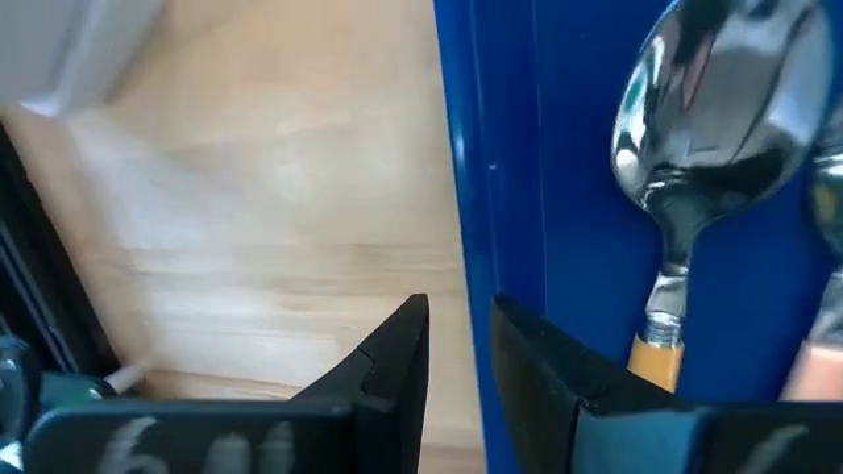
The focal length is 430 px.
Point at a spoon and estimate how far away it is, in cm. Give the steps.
Location: (721, 113)
Endpoints: (614, 131), (755, 201)
Apparent size = sqrt((755 - 614)^2 + (201 - 131)^2) = 157 px
True size: about 3.7 cm
Distance = focal length * true size / apparent size = 430 * 3.7 / 157 = 10.1 cm
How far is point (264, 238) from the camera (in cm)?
18.7
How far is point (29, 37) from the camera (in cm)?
13.7
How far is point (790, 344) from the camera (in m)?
0.12
